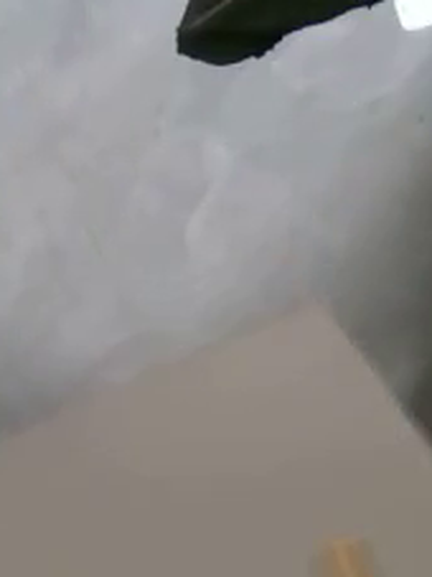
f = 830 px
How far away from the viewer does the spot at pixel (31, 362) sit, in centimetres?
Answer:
77.2 centimetres
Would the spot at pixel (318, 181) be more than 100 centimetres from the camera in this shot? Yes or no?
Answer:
No
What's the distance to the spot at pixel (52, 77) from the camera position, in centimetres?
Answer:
74.4 centimetres
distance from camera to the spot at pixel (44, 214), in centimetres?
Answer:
75.7 centimetres
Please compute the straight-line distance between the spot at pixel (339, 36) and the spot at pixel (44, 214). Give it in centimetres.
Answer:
29.7 centimetres
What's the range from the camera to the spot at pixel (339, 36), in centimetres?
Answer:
75.3 centimetres
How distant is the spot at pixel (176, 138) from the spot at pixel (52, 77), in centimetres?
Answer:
11.6 centimetres
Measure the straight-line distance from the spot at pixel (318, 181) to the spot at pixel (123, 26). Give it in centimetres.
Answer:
21.0 centimetres
